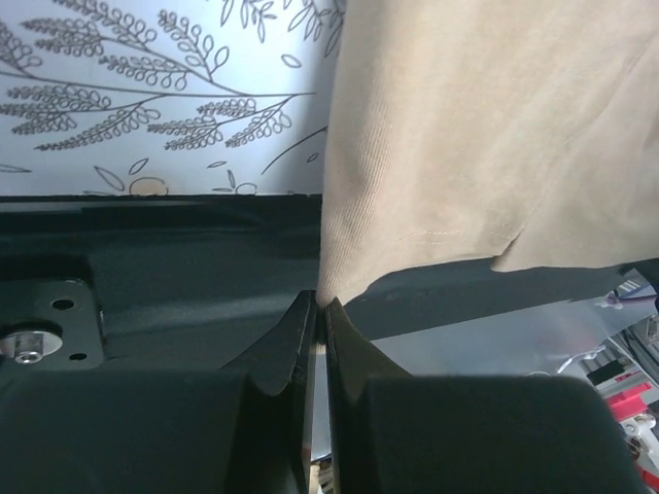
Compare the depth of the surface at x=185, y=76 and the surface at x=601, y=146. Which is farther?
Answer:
The surface at x=601, y=146.
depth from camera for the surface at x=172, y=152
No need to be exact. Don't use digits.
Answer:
One hundred ten millimetres.
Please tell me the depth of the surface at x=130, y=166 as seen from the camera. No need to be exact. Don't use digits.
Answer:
One hundred nine millimetres.
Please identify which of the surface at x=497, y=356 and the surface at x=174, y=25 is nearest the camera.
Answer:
The surface at x=174, y=25.
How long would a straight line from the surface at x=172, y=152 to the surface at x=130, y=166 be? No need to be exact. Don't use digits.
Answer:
Twelve millimetres.
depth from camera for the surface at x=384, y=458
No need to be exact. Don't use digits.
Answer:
Twenty-nine millimetres.
